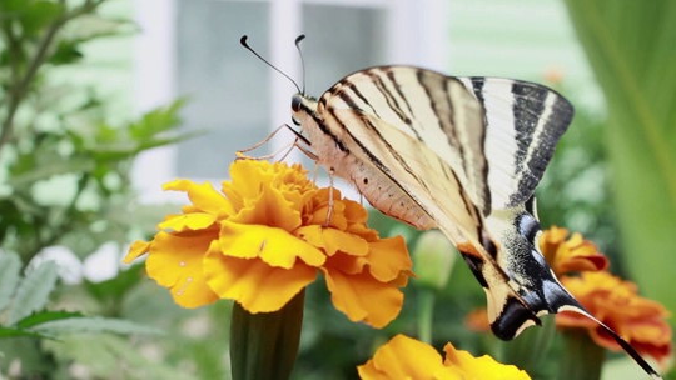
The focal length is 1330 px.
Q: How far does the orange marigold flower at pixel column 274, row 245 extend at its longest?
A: 53 mm
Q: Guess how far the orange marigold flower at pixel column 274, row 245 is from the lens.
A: 251 mm
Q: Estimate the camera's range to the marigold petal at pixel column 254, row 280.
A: 252 mm
